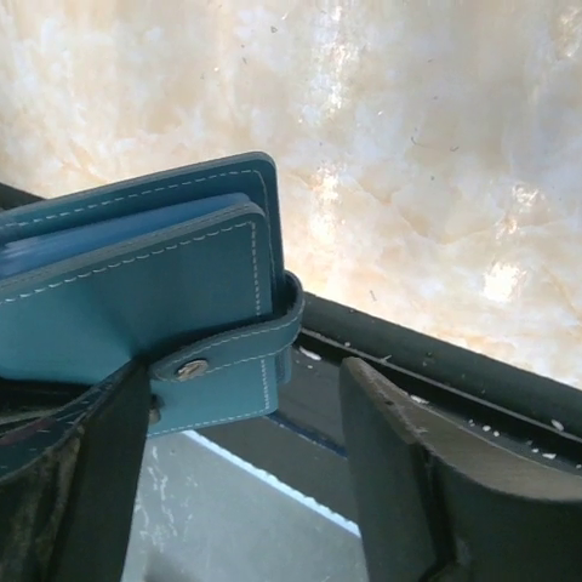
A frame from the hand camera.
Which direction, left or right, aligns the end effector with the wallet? Left.
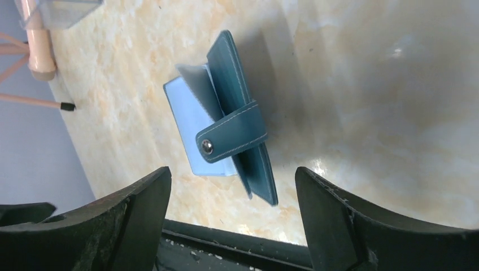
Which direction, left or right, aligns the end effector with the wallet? Left.
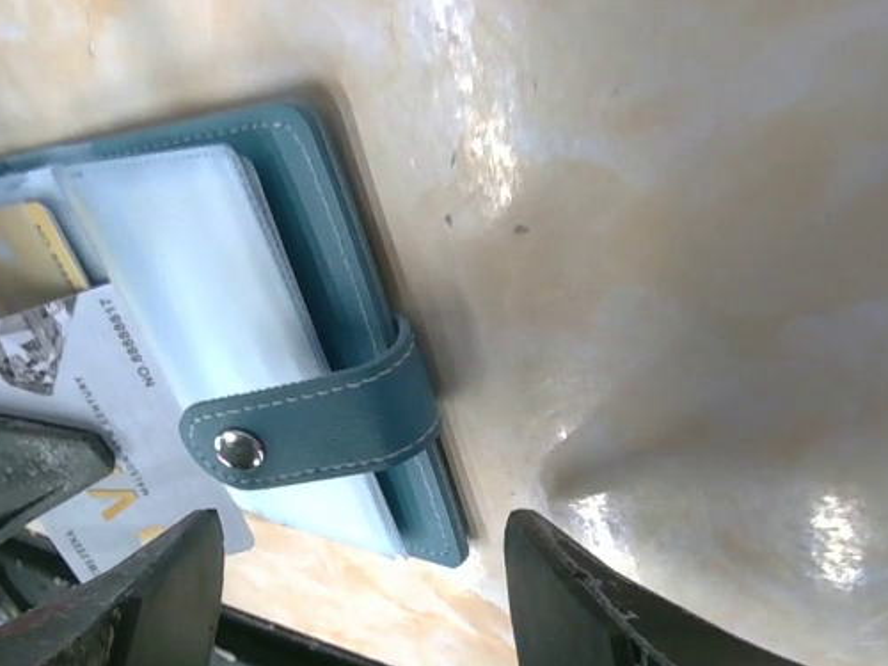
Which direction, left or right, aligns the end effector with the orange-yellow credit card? Left.
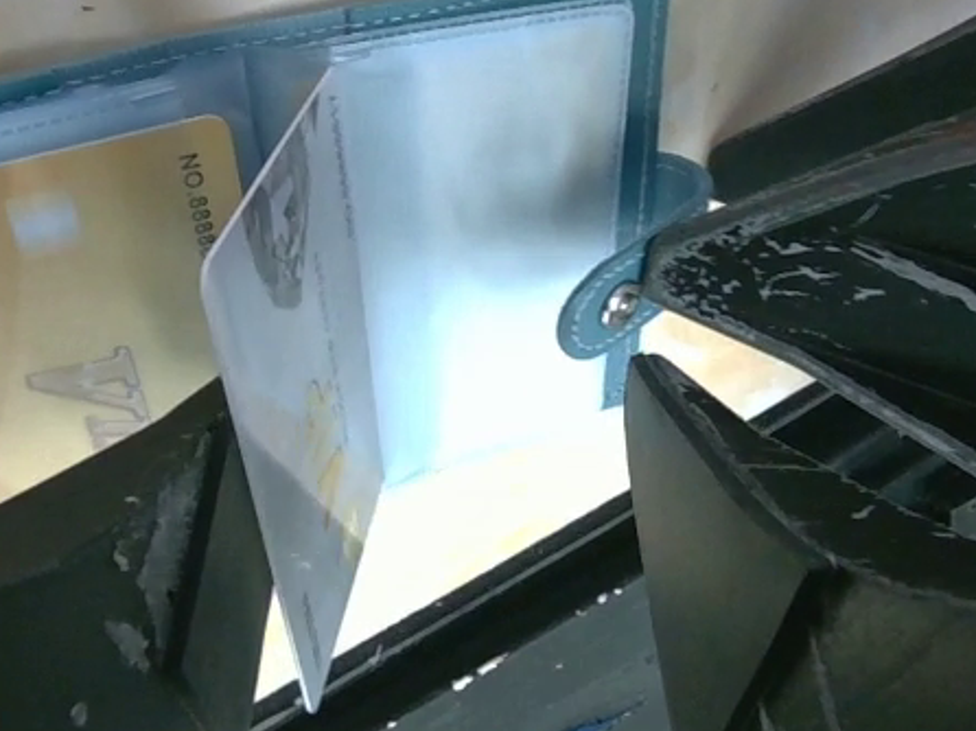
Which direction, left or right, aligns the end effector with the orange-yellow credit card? Left.
